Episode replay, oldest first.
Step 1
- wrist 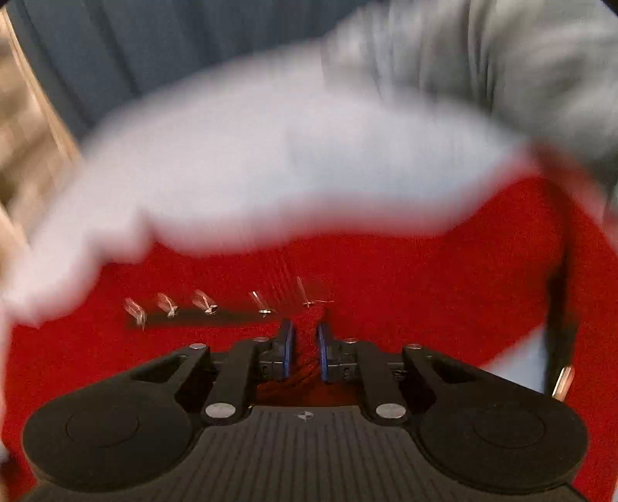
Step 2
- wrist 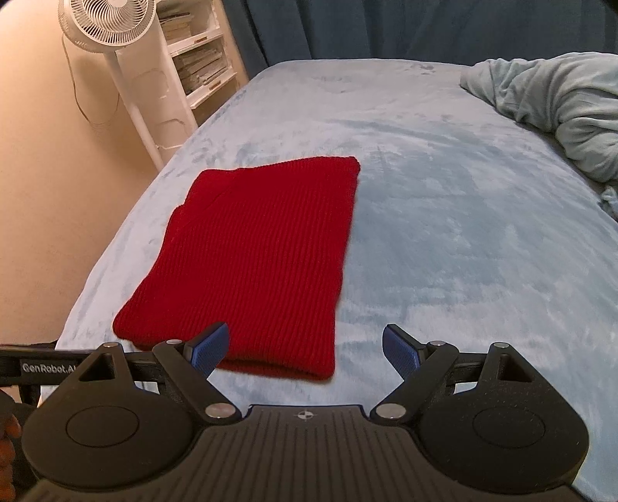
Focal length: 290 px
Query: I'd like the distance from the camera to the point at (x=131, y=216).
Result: 0.535 m
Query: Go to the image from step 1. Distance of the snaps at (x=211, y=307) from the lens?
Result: 0.195 m
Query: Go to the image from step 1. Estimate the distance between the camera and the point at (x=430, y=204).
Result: 0.258 m
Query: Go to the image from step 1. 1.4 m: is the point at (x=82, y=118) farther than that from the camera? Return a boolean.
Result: false
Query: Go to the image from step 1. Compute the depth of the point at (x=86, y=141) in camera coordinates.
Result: 0.846 m
